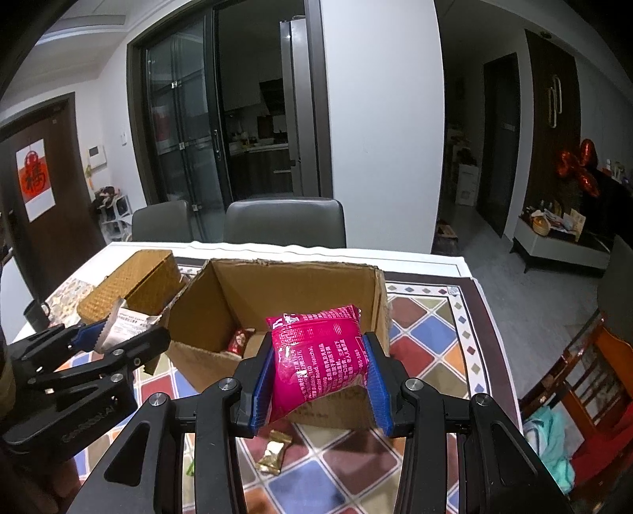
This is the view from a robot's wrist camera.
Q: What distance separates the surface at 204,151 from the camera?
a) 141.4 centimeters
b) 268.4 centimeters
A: a) 141.4 centimeters
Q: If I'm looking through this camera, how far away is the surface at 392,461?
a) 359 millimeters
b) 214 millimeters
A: b) 214 millimeters
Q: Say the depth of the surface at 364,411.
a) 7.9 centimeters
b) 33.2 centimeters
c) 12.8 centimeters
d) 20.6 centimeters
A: d) 20.6 centimeters
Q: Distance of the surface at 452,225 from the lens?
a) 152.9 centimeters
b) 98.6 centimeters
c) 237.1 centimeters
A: c) 237.1 centimeters
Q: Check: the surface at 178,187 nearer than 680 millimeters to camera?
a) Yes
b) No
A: b) No
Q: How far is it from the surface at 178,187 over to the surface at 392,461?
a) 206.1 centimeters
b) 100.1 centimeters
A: a) 206.1 centimeters
